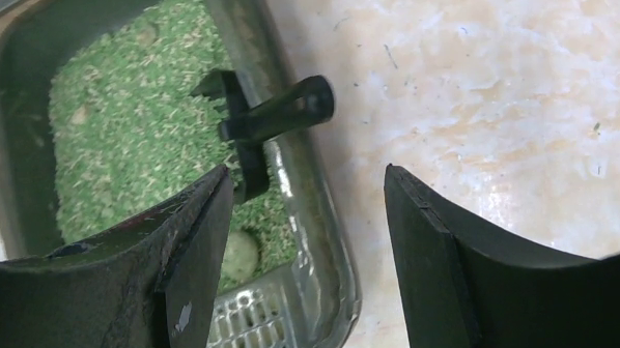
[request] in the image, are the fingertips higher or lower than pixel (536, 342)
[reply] higher
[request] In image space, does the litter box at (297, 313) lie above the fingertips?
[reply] no
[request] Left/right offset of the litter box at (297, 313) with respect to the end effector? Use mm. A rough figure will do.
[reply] left by 12
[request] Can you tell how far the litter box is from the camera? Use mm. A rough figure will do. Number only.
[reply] 263
